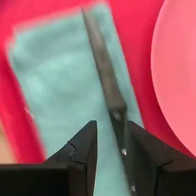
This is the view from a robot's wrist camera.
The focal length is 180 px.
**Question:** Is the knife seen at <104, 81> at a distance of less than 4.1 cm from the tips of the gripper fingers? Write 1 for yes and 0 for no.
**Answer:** 0

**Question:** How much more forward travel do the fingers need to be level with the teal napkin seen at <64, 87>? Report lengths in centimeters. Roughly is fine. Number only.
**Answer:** 9

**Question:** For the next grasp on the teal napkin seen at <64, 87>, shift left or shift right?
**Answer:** left

